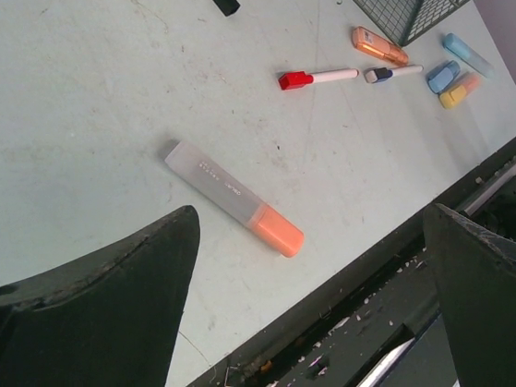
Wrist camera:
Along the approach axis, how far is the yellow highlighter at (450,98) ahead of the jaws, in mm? Approximately 316mm.
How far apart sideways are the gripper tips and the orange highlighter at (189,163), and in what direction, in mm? Left 85mm.
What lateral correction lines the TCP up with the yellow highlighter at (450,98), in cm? Right 18.3cm.
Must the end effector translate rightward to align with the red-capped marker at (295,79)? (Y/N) N.
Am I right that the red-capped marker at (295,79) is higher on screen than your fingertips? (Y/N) Y.
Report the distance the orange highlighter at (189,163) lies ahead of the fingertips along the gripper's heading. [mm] Approximately 98mm.
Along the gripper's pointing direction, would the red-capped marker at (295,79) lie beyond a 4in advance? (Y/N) Y.
